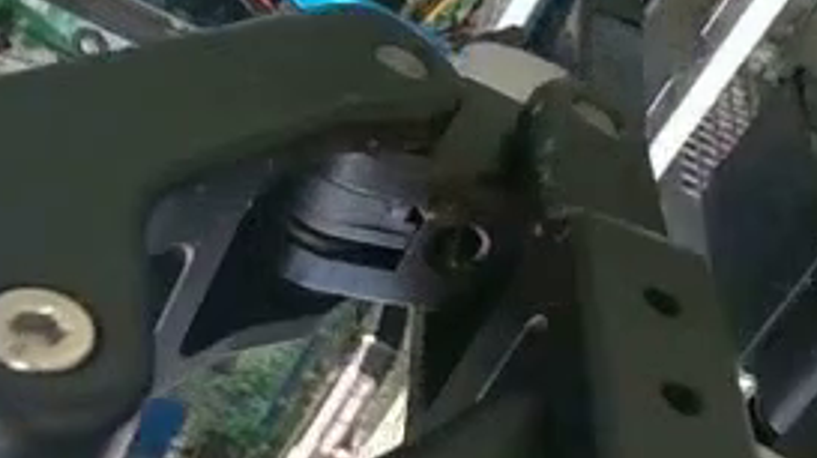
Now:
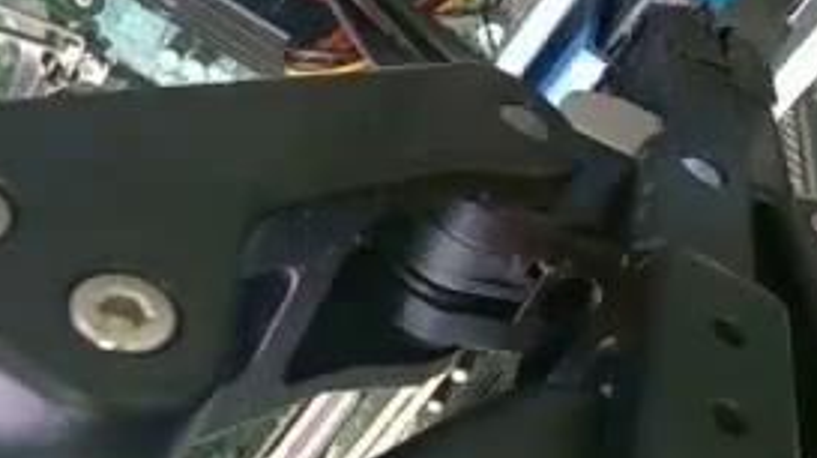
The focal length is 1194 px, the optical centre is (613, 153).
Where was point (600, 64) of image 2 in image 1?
hidden
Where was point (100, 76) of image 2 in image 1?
hidden
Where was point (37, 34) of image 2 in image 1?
hidden
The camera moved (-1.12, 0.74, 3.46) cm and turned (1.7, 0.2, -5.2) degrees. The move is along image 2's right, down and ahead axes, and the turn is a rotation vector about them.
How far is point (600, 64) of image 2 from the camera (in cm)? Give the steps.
Same point in image 1: hidden, so can't triangulate
Estimated depth ≈ 19.8 cm
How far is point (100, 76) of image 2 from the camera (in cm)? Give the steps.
Same point in image 1: hidden, so can't triangulate
Estimated depth ≈ 37.0 cm
